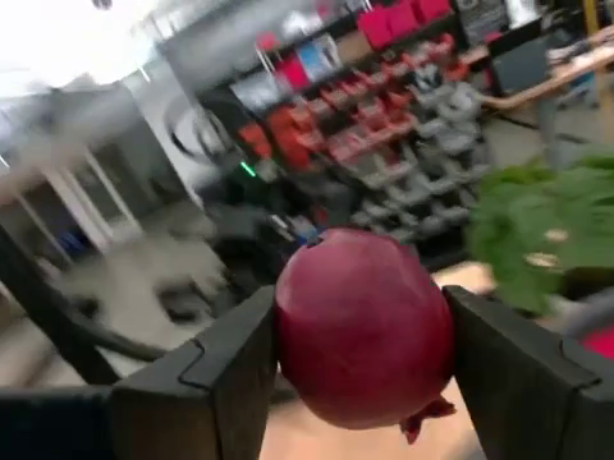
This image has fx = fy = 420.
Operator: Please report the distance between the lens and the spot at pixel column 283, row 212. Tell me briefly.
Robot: Maybe 46.7 cm.
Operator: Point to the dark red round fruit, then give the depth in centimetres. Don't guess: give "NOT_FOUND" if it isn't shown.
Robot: column 365, row 325, 8.6 cm
